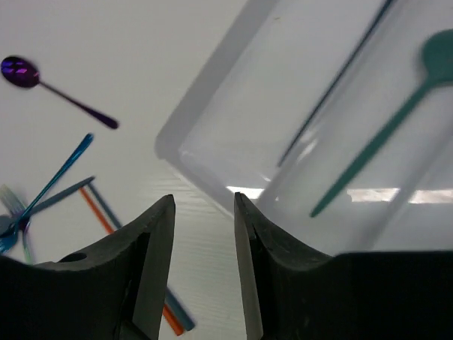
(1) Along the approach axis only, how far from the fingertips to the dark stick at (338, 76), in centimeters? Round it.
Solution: 13
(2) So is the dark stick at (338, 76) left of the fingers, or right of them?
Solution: right
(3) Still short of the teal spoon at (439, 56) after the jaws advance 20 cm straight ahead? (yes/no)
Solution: no
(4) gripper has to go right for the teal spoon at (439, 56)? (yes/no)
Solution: yes
